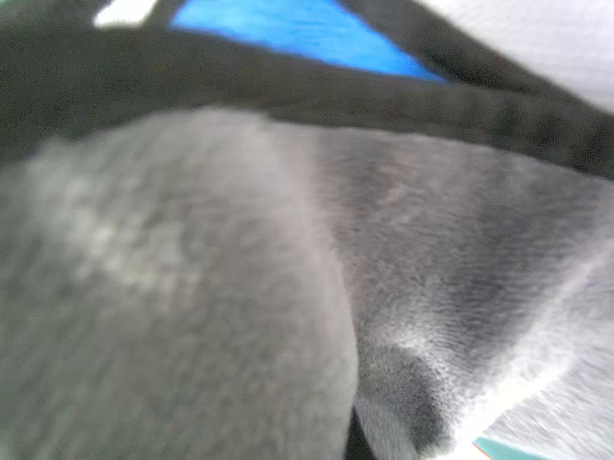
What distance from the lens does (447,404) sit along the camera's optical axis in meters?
0.082

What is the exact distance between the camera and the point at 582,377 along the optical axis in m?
0.074

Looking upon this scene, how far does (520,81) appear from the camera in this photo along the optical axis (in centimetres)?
6.0

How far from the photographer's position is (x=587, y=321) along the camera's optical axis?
6.9cm

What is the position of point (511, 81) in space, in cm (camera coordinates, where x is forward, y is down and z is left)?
(6.1, -3.2, -4.8)

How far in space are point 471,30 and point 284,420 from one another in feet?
0.300

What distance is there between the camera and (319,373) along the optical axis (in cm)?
6.2

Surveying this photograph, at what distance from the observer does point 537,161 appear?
0.063m

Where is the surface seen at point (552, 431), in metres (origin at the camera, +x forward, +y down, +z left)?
(0.083, 0.059, -0.077)

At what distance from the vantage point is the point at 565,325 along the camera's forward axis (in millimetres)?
73

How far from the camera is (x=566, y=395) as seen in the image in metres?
0.078

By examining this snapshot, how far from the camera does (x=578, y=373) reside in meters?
0.075

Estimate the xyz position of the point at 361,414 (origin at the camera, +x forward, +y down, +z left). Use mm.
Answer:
(77, 51, -16)
